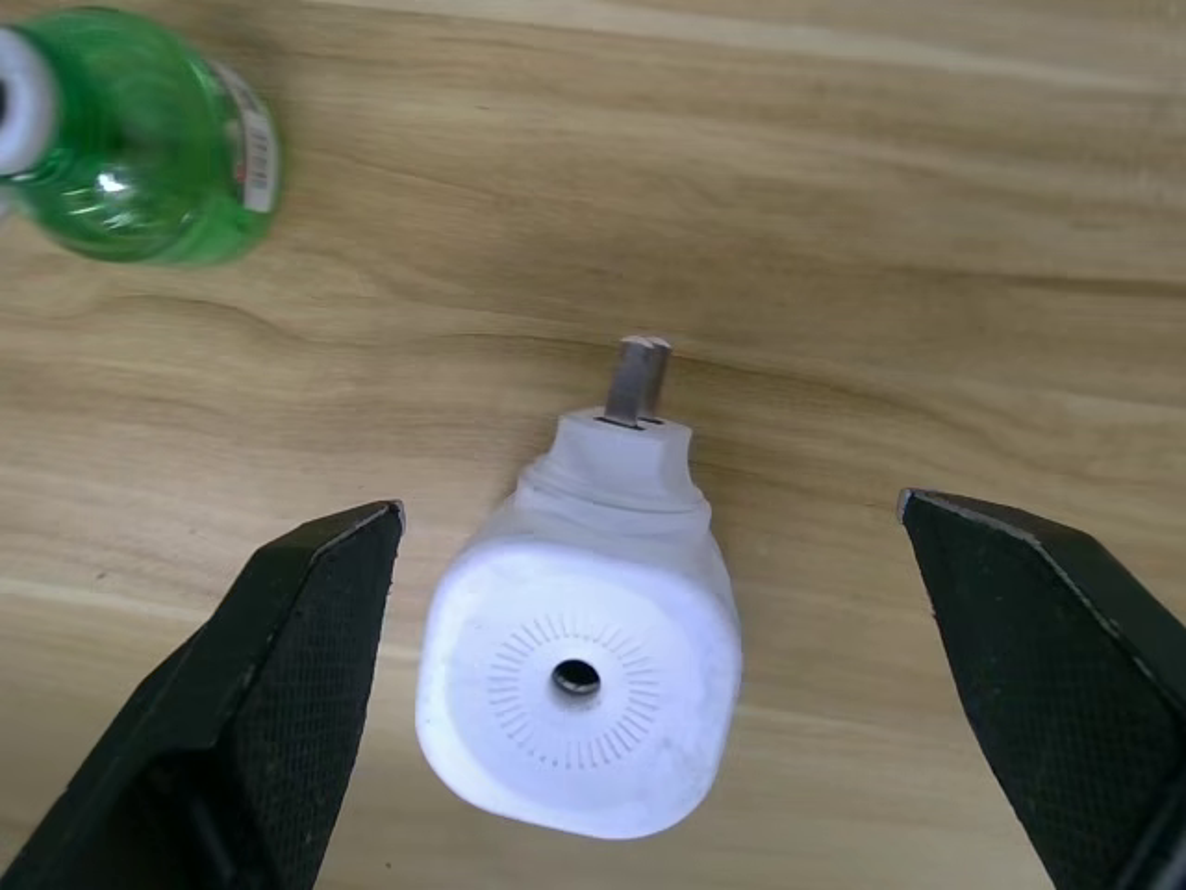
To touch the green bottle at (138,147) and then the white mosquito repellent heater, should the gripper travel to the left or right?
right
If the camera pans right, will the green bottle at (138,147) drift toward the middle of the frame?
no
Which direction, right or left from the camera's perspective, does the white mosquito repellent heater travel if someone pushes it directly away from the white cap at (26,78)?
right
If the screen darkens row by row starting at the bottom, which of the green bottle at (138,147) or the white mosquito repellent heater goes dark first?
the white mosquito repellent heater
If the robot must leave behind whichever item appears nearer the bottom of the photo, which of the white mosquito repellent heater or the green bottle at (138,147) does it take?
the green bottle
